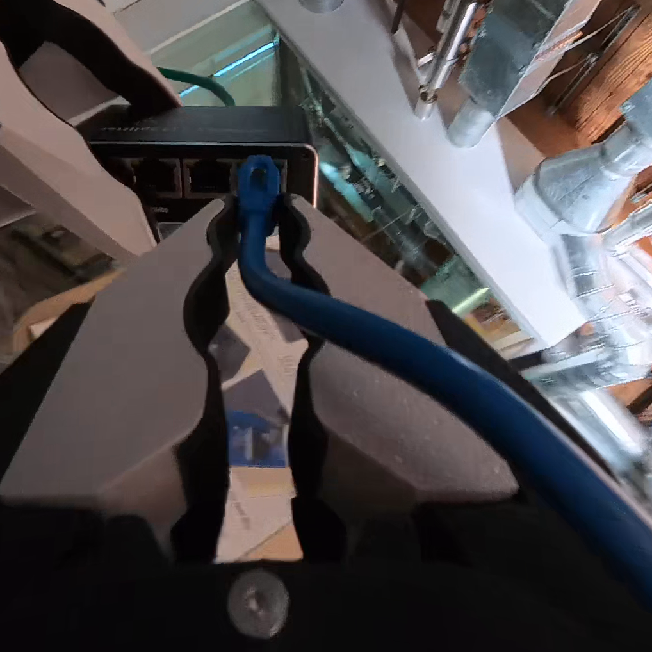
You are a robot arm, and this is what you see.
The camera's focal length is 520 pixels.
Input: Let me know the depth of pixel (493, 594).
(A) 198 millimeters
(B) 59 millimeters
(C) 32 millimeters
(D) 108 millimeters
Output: B
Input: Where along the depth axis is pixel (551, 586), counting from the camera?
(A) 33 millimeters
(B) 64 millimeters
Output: B
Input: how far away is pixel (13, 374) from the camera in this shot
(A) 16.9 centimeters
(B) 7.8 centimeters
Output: B
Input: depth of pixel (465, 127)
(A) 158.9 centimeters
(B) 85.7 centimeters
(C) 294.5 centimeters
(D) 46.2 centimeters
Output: C
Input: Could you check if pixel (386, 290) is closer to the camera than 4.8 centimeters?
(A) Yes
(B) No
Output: B
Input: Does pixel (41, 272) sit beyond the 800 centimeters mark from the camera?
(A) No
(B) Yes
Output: A
